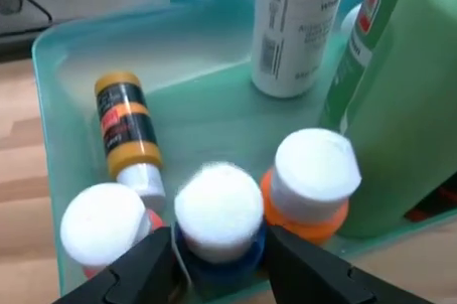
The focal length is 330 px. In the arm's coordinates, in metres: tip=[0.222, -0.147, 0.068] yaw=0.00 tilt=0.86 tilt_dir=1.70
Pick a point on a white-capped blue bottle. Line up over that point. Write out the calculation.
White-capped blue bottle: pixel (215, 217)
Going straight down, the gripper lands at: (224, 236)
Error right in the picture ≈ -0.002 m
Error up in the picture ≈ 0.000 m
Picture right, in the arm's axes = (cos(yaw), sin(yaw)) = (cos(0.00), sin(0.00)) = (1.000, 0.000)
Picture up, in the arm's axes = (-sin(yaw), cos(yaw)) = (0.000, 1.000)
Move = error right × picture right + error up × picture up = -0.002 × (1.000, 0.000) + 0.000 × (0.000, 1.000) = (-0.002, 0.000) m
New position = tip + move = (0.222, -0.147) + (-0.002, 0.000) = (0.220, -0.147) m
Length of the move = √((-0.002)² + 0.000²) = 0.002 m
Lined up to begin with (within 0.02 m)? 0.002 < 0.02, so yes
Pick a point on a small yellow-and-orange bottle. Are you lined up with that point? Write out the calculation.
Small yellow-and-orange bottle: pixel (125, 127)
Going straight down, the gripper lands at: (224, 236)
Error right in the picture ≈ -0.061 m
Error up in the picture ≈ 0.088 m
Picture right, in the arm's axes = (cos(yaw), sin(yaw)) = (cos(0.00), sin(0.00)) = (1.000, 0.000)
Picture up, in the arm's axes = (-sin(yaw), cos(yaw)) = (0.000, 1.000)
Move = error right × picture right + error up × picture up = -0.061 × (1.000, 0.000) + 0.088 × (0.000, 1.000) = (-0.061, 0.088) m
New position = tip + move = (0.222, -0.147) + (-0.061, 0.088) = (0.161, -0.059) m
Length of the move = √((-0.061)² + 0.088²) = 0.107 m
Lined up (within 0.02 m)? 0.107 ≥ 0.02, so no
